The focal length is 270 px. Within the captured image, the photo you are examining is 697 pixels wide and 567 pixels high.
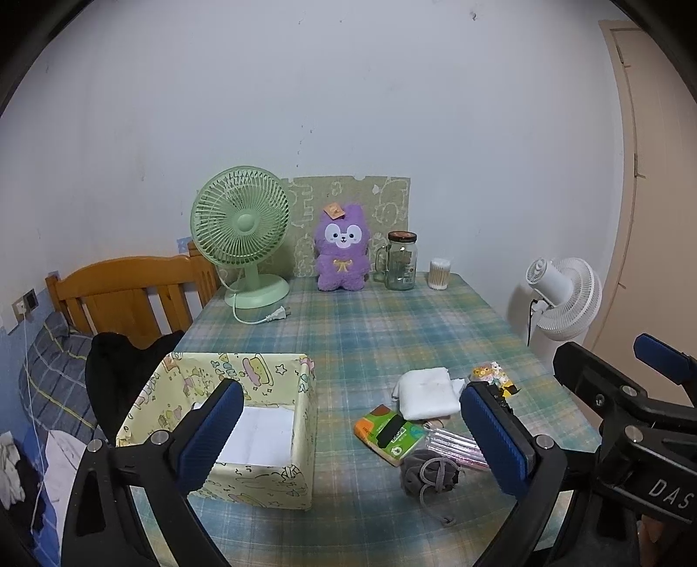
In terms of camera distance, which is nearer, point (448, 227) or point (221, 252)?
point (221, 252)

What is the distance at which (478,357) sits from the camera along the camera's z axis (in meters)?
0.443

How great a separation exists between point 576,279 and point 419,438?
2.577ft

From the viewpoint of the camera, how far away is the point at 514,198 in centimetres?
71.0

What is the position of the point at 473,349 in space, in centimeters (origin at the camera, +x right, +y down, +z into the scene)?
(22.9, 8.2, 46.4)

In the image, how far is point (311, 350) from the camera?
0.475m

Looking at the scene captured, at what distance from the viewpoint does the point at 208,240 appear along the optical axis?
0.474 meters

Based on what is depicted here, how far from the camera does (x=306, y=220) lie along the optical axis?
70.5 cm

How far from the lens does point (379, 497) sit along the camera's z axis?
0.772 feet

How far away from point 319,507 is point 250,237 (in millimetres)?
482

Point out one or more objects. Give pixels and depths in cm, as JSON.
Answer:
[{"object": "grey drawstring pouch", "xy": [428, 476], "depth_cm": 22.9}, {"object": "cotton swab tub", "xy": [439, 274], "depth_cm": 67.9}, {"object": "folded white cloth", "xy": [428, 393], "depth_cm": 32.7}, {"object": "yellow patterned fabric box", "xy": [263, 436], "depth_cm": 29.7}, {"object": "green desk fan", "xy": [241, 236], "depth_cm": 49.2}, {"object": "purple plush toy", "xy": [342, 251], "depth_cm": 65.1}]

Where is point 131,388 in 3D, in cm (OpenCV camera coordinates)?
(-68.4, 25.7, 59.6)

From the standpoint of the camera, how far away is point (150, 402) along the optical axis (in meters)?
0.233

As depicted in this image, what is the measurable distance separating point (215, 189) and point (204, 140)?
0.976ft

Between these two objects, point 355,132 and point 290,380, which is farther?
point 355,132

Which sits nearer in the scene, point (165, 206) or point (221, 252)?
point (221, 252)

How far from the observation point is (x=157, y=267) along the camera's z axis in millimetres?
671

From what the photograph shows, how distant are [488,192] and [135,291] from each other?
47.24 inches
